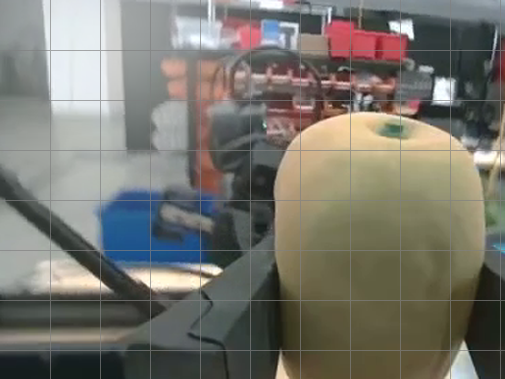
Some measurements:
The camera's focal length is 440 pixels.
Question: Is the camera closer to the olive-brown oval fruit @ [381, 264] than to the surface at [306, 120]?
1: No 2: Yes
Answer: 2

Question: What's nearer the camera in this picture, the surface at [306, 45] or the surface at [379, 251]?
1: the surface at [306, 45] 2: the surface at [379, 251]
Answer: 2

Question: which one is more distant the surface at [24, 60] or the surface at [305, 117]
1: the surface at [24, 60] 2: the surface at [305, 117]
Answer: 1

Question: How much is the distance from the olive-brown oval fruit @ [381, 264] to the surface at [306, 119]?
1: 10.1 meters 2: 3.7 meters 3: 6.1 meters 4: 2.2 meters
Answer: 4

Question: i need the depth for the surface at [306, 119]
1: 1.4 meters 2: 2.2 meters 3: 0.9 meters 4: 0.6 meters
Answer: 2

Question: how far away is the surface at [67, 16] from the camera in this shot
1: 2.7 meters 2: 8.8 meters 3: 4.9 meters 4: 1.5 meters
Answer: 3

